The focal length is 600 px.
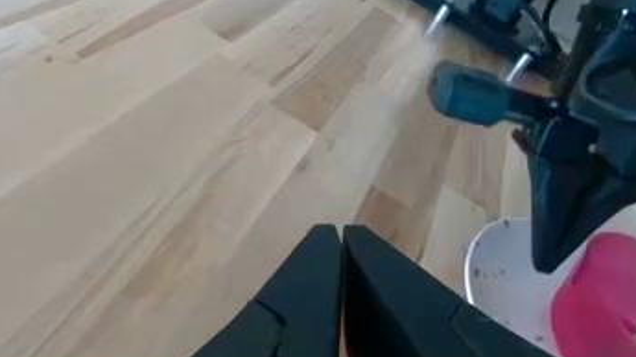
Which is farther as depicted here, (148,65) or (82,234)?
(148,65)

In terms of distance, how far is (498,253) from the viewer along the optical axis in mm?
376

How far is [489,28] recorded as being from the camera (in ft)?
2.30

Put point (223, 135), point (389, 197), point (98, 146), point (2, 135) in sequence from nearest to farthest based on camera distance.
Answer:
point (2, 135), point (98, 146), point (223, 135), point (389, 197)

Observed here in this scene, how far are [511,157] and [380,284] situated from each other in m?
0.45

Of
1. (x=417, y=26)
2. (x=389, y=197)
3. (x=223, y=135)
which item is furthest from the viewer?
(x=417, y=26)

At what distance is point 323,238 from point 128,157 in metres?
0.22

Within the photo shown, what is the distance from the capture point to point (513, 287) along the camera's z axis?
35.7cm

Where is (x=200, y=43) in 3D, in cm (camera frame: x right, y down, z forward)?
(-8.4, -9.6, 41.7)

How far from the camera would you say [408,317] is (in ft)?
0.24

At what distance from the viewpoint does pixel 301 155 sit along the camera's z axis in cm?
36.9

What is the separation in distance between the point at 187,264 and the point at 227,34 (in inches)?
9.06

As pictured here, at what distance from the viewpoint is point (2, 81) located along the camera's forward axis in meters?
0.30

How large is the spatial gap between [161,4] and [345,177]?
0.19m

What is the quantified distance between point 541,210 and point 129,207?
0.20 metres

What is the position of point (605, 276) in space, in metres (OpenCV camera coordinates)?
(0.152, 0.052, 0.324)

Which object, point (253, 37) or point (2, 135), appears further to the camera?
point (253, 37)

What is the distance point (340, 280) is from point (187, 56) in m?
0.34

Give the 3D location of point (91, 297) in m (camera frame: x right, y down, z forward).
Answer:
(-0.089, 0.047, 0.233)

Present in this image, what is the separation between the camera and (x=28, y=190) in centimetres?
25.6

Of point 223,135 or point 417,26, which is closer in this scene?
point 223,135

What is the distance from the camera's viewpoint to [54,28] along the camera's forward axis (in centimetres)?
35.1

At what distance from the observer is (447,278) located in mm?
345
